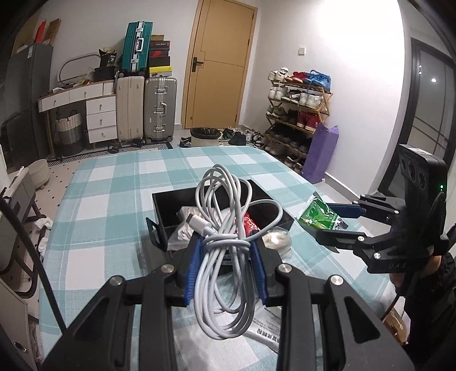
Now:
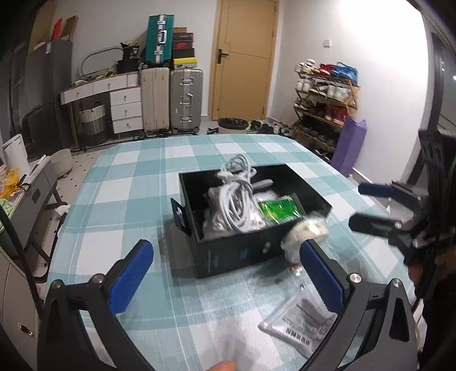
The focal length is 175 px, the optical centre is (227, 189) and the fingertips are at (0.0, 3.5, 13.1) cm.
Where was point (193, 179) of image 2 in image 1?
[166, 198]
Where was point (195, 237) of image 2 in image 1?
[169, 252]
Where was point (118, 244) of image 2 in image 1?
[101, 259]
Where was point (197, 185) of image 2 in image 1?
[169, 202]
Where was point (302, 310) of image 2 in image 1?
[270, 313]
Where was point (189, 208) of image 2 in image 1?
[162, 226]
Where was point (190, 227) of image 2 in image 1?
[164, 242]
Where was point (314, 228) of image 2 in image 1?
[276, 240]
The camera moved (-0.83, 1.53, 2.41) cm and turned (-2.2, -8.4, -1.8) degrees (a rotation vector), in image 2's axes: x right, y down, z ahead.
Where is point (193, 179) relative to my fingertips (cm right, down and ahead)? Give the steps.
Same point in image 1: (166, 198)
Lens distortion: small
With the camera's turn undone = (166, 198) rotated by (2.2, 8.4, 1.8) degrees = (193, 190)
Parallax in y = 190 - 179 = 11 px
Pixels from centre = 190 - 189 = 1 px
Depth = (focal length · move down - pixels from centre · move ahead) / parallax = (175 · 1.53 - 1 · 2.41) / 11 = (267.75 - 2.41) / 11 = 265.34 / 11 = 24.1 cm
Right of the camera = (x - centre x) · depth / focal length = (193 - 227) · 24.1 / 175 = -4.7 cm
Down from the camera = (y - centre y) · depth / focal length = (179 - 189) · 24.1 / 175 = -1.4 cm
From the fingertips = (right, down, depth) - fingertips = (-4.7, -1.4, 24.1) - (0.0, 3.5, 13.1) = (-4.7, -4.9, 11.0) cm
Would closing now pinch that exact spot? no
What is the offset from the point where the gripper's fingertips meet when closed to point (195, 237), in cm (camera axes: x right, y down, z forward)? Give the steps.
Same point in image 1: (169, 252)
Lens distortion: small
With the camera's turn undone = (169, 252) rotated by (2.2, 8.4, 1.8) degrees = (195, 241)
Parallax in y = 241 - 237 = 4 px, too small to triangulate
Depth by eye ≈ 14.7 cm
Right of the camera = (x - centre x) · depth / focal length = (195 - 227) · 14.7 / 175 = -2.7 cm
Down from the camera = (y - centre y) · depth / focal length = (237 - 189) · 14.7 / 175 = 4.0 cm
From the fingertips = (right, down, depth) - fingertips = (-2.7, 4.0, 14.7) - (0.0, 3.5, 13.1) = (-2.7, 0.5, 1.6) cm
Would closing now pinch that exact spot? maybe
